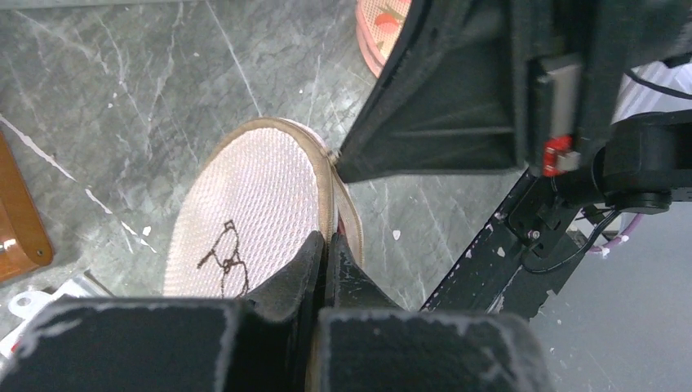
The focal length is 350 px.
Query: Which gripper side, right or left, should face the black line emblem near (222, 263) for a sideways push, as the camera sees it?
Result: left
Query: Was the camera aimed too far right to have the black line emblem near (222, 263) centred?
Result: yes
